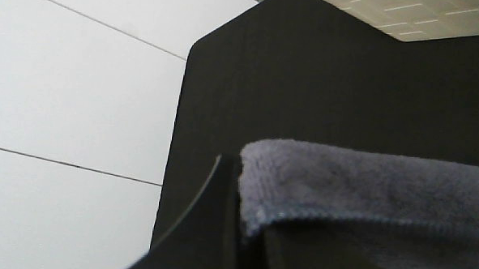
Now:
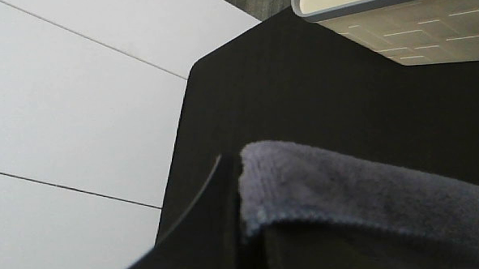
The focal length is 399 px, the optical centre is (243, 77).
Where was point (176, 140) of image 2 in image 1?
[176, 119]
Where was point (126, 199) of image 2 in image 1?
[128, 176]
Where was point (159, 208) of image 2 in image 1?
[159, 185]
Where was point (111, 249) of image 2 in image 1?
[113, 224]
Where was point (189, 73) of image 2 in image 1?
[188, 53]
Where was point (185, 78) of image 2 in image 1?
[184, 58]
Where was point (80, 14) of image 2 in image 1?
out of view
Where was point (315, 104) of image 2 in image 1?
[315, 80]
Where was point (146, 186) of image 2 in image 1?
[147, 164]
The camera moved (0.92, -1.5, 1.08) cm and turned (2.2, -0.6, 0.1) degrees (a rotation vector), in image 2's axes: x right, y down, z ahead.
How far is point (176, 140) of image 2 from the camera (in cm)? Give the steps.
Match in image 1: (176, 119)
Lens distortion: small
With the camera's turn undone = (176, 119) rotated by (-2.2, 0.6, -0.1) degrees = (180, 135)
Shift in y = 135 - 140 = -5 px, too small to triangulate
Depth ≈ 115.4 cm
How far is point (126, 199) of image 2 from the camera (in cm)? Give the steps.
Match in image 1: (128, 176)
Lens distortion: small
With the camera's turn undone = (128, 176) rotated by (-2.2, 0.6, -0.1) degrees = (132, 192)
Shift in y = 192 - 199 = -7 px, too small to triangulate
Depth ≈ 103.6 cm
